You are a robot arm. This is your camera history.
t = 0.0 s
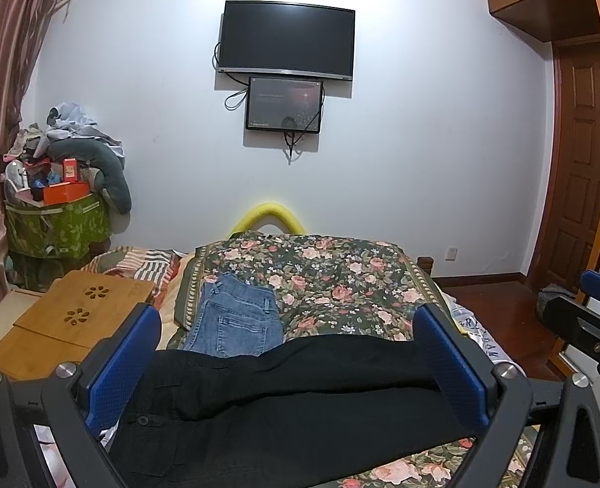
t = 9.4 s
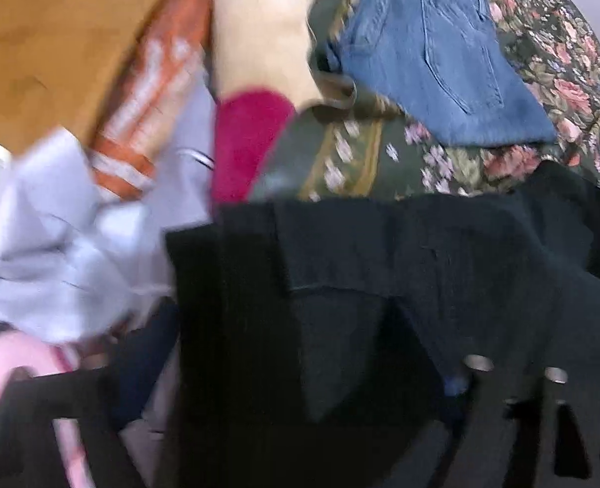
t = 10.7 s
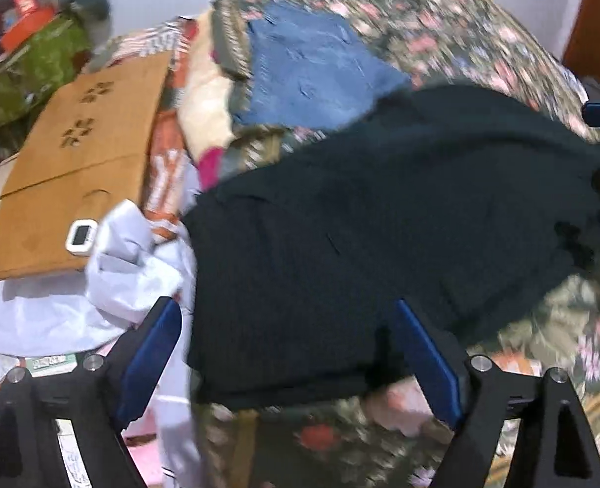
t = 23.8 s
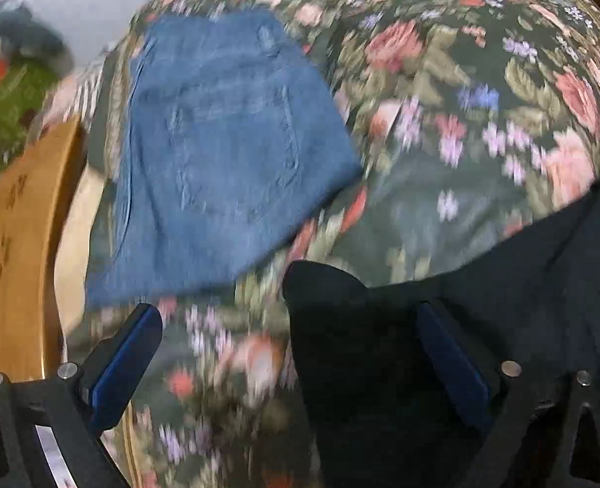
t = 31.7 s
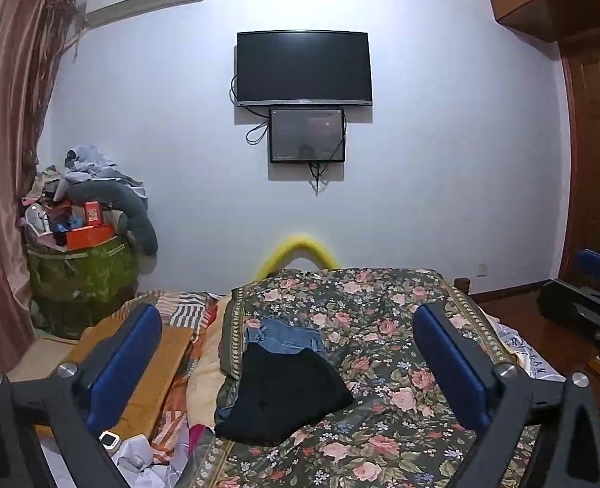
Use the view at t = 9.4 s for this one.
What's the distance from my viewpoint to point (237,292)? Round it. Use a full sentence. The estimated depth of point (237,292) from the camera is 0.1 m.
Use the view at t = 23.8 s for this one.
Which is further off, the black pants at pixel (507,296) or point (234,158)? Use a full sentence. Between the black pants at pixel (507,296) and point (234,158), the object deeper in the scene is point (234,158).
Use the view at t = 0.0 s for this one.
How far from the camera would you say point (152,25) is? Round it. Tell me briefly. Looking through the camera, point (152,25) is about 1.3 m away.
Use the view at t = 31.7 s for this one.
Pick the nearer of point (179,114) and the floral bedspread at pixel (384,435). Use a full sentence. In the comparison between point (179,114) and the floral bedspread at pixel (384,435), the closer to the camera is the floral bedspread at pixel (384,435).
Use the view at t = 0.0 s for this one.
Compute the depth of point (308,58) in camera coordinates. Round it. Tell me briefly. The distance from the camera to point (308,58) is 1.4 m.
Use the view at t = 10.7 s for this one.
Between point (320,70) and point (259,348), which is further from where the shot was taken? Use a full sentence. Of point (259,348) and point (320,70), the more distant from the viewpoint is point (320,70).
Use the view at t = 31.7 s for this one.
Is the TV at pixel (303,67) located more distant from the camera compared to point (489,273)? No
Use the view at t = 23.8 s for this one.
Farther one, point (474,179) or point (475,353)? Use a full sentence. When point (474,179) and point (475,353) are compared by camera distance, the farther is point (474,179).
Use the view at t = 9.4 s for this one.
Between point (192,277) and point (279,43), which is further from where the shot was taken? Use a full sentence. Of point (279,43) and point (192,277), the one sitting further away is point (279,43).
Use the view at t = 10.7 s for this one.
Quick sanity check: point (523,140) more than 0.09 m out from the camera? Yes
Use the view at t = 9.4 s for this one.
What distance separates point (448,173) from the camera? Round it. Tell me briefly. The range from the camera to point (448,173) is 0.2 m.
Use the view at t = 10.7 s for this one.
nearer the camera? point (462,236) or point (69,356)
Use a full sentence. For point (462,236) versus point (69,356), closer to the camera is point (462,236).
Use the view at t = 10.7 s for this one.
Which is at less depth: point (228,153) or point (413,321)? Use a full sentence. Between point (228,153) and point (413,321), the one closer to the camera is point (413,321).
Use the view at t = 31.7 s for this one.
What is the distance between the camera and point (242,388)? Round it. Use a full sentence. From where the picture was taken, point (242,388) is about 0.6 m away.
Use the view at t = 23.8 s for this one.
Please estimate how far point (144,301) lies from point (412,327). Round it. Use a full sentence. Taking depth into account, point (144,301) and point (412,327) are 0.2 m apart.
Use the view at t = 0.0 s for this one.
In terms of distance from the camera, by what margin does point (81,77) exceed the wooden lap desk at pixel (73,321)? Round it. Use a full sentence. The additional distance from the camera to point (81,77), beyond the wooden lap desk at pixel (73,321), is 0.7 m.
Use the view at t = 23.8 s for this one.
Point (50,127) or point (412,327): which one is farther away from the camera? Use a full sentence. Measured from the camera, the farther of point (50,127) and point (412,327) is point (50,127).
